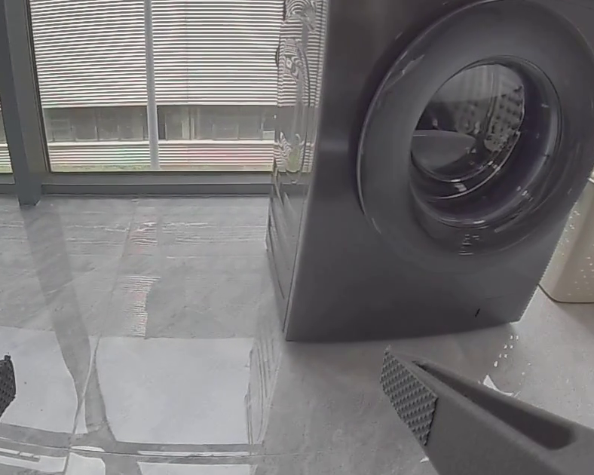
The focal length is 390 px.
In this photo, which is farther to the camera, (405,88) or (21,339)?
(21,339)

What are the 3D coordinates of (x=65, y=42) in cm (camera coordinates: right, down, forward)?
(-72.8, -62.5, 100.2)

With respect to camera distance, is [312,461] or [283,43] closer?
[312,461]

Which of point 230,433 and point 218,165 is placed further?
point 218,165

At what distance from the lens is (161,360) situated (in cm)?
75.3

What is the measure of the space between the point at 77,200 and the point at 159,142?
36.0 cm

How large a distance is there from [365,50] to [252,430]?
0.639 meters

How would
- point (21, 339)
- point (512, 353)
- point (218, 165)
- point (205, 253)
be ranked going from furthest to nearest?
1. point (218, 165)
2. point (205, 253)
3. point (512, 353)
4. point (21, 339)

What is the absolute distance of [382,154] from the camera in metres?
0.589

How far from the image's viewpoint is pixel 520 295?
89.7 cm

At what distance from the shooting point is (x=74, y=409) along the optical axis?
2.025 ft

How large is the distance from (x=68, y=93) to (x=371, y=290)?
1.119 m

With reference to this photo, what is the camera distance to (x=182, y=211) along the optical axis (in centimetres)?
124.0

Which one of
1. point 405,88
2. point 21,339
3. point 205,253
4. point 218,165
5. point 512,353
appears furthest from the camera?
point 218,165

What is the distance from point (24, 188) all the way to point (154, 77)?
59.3cm

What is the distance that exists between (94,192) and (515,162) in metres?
1.239

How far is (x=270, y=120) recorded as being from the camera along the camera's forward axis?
1322 mm

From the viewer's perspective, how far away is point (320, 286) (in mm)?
749

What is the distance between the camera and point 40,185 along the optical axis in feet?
3.817

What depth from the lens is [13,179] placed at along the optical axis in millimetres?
1161

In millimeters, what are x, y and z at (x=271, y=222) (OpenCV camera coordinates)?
(-63, -39, 1010)

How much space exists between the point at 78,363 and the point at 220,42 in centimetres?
101.2

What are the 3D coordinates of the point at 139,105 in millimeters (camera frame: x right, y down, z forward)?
(-520, -440, 1186)
